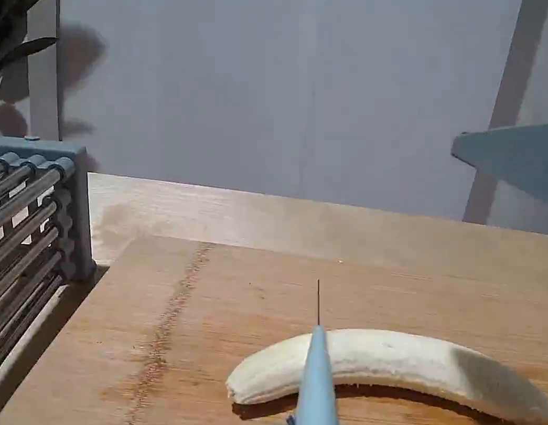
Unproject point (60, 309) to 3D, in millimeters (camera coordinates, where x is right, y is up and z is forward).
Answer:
(-131, -56, 307)

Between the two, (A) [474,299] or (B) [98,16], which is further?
(B) [98,16]

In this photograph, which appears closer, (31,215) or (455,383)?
(455,383)

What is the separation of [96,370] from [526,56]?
5.430 feet

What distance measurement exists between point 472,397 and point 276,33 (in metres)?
1.473

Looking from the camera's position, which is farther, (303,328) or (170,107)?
(170,107)

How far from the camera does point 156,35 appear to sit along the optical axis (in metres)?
1.581

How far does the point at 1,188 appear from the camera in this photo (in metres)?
0.269

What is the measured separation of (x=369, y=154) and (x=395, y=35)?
327 millimetres

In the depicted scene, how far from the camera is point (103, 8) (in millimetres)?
1564

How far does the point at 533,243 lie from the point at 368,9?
40.15 inches

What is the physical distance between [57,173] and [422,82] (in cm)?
127.9

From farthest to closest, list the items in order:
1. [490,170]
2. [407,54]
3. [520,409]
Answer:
[407,54] > [520,409] > [490,170]

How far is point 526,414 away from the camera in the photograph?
20.8 centimetres

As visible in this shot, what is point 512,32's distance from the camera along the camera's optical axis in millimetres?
1340

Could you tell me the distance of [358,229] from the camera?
0.494 m

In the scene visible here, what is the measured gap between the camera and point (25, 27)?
4.583 feet

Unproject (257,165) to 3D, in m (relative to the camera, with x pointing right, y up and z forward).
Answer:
(-0.060, 0.161, 1.694)

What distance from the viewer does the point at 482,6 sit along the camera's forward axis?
1.330 m

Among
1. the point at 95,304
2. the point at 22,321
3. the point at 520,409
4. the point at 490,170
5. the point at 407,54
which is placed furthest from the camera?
the point at 407,54

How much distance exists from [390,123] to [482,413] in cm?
130.1

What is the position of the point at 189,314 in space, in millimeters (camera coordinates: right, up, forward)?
(-50, -56, 290)

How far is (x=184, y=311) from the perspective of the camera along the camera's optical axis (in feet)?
0.957
